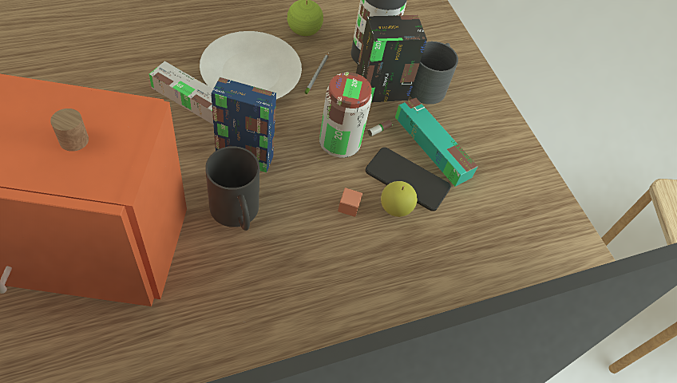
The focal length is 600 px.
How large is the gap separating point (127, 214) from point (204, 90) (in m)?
0.452

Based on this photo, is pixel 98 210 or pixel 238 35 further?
pixel 238 35

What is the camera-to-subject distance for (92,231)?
2.418ft

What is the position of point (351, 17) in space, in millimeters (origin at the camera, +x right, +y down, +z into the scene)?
(29, -389, 1346)

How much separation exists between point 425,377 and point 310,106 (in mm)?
559

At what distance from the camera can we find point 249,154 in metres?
0.965

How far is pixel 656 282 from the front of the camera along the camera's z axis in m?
0.889

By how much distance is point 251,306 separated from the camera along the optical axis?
937 millimetres

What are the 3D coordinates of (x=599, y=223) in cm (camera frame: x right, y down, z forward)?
(94.5, 11.4, 218.7)

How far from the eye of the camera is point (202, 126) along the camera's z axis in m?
1.123

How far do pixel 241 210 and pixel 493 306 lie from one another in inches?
17.12

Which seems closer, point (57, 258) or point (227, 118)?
point (57, 258)

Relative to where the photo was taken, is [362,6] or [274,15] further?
[274,15]

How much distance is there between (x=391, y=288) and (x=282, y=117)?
39.8 centimetres

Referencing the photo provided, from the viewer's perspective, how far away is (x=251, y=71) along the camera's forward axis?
3.971ft

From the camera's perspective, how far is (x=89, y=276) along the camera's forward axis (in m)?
0.846

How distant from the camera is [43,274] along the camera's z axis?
33.68 inches
